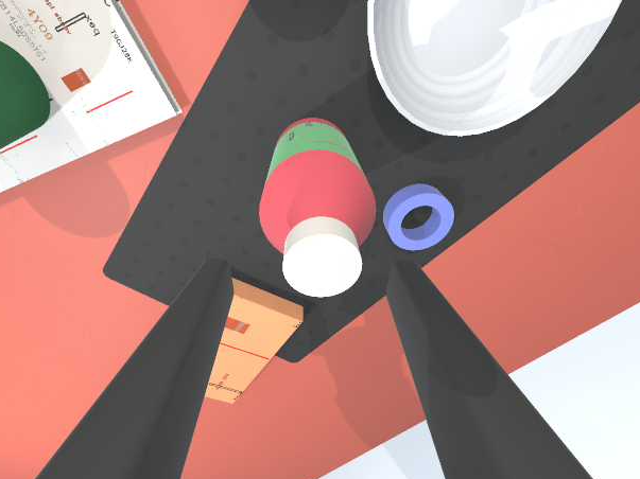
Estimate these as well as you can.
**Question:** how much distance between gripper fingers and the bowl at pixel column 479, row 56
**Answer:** around 7.4 inches

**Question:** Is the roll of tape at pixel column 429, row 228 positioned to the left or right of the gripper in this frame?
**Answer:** right

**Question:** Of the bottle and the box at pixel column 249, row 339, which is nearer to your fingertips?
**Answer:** the bottle

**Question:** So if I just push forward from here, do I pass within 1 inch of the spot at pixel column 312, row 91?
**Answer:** no

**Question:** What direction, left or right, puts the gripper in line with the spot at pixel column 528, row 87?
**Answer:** right

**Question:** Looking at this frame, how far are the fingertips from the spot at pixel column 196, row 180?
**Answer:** around 6.7 inches

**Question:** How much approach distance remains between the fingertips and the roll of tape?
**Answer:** around 5.4 inches

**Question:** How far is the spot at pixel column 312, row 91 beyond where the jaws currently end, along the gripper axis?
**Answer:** around 5.7 inches

